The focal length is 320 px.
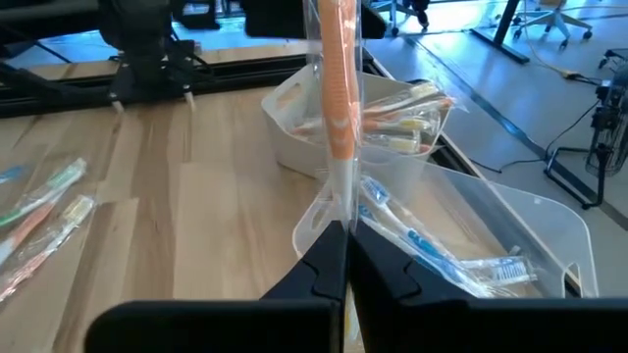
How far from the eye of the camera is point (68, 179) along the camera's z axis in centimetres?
35.6

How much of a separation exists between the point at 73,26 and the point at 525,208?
86.8cm

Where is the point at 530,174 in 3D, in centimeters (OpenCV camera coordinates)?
(108.8, -1.3, 164.2)

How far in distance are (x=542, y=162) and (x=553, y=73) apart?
126.3 cm

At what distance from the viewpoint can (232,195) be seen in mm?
366

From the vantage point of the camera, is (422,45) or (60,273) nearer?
(60,273)

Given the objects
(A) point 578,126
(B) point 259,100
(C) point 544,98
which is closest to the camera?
(B) point 259,100

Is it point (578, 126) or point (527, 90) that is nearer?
point (578, 126)

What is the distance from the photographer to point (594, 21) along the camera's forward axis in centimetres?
329.5

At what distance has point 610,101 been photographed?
1.38 metres

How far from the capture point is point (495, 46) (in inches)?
113.24

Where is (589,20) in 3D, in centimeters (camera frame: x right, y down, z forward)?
(272.6, -159.1, 321.2)

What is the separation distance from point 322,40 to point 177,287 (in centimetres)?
26.9

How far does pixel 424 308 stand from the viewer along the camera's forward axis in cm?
4.8

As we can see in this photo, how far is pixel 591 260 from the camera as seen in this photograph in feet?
0.73

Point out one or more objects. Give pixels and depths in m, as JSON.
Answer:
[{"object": "bins", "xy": [510, 220], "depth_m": 0.286}]

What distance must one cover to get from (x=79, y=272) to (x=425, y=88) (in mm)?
403

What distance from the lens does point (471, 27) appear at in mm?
3122
